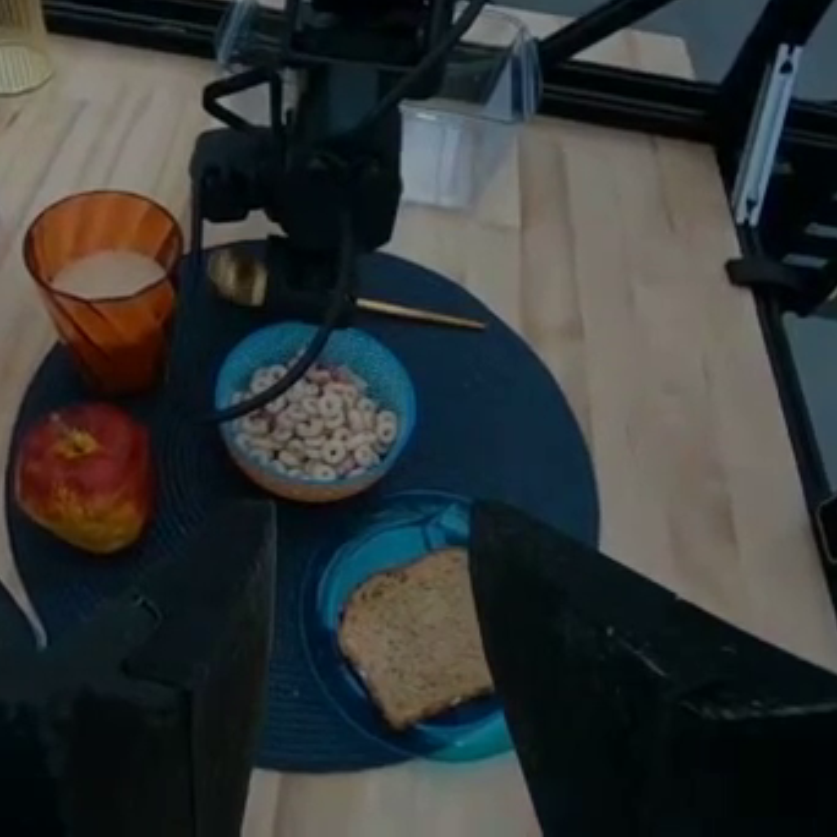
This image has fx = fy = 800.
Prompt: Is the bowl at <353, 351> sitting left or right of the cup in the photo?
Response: right

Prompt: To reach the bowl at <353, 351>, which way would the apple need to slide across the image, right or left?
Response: right

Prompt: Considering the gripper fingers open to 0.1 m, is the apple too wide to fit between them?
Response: no

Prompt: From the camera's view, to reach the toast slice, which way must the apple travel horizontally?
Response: right

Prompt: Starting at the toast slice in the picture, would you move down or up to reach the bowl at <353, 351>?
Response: up

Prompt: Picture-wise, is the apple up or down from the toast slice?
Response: up

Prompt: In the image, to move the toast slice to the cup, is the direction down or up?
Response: up

